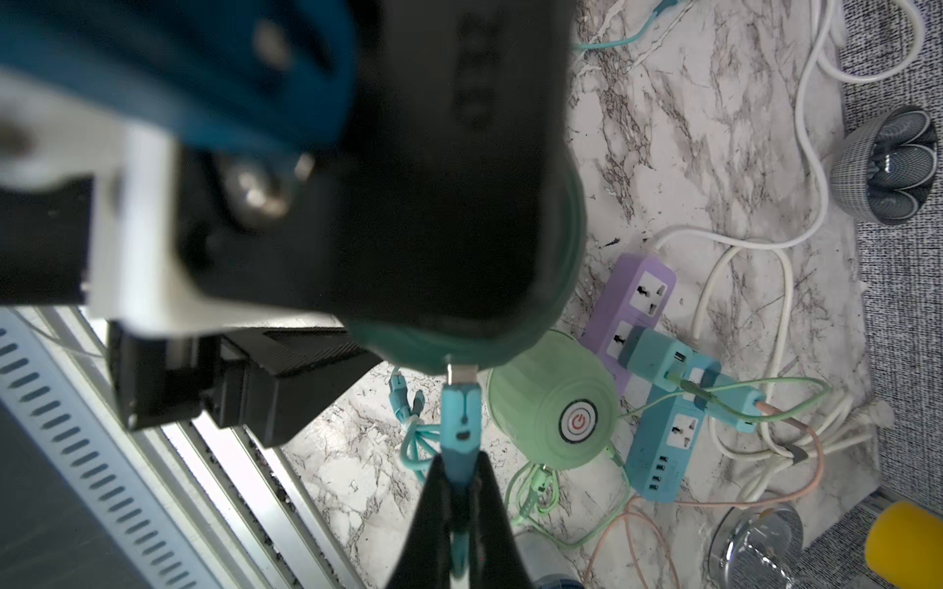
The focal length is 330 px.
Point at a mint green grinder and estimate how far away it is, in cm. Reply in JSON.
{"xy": [551, 391], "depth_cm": 21.1}
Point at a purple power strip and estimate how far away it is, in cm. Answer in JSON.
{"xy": [633, 299], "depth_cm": 32.0}
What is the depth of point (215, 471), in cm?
27.3
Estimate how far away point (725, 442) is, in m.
0.423
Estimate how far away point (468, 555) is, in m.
0.077
